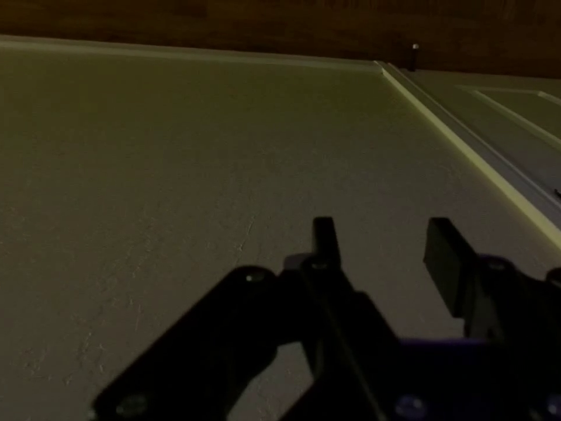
Verify: the point at (0, 163) has smaller depth from the camera than the point at (286, 74). True or false?
=> True
Estimate the camera's range to the point at (489, 79).
=> 117.4 cm
Could you check which is nearer to the camera, the point at (68, 328) or the point at (310, 19)?
=> The point at (68, 328)
Has the point at (335, 48) got more than 200 cm of space between it and the camera? True or false?
=> False
Please tell me the depth of the point at (94, 339) as seen from the camera.
=> 29.7 cm
If I drew a straight line from the point at (335, 48) to the point at (286, 74), how long would it be?
=> 25.3 cm
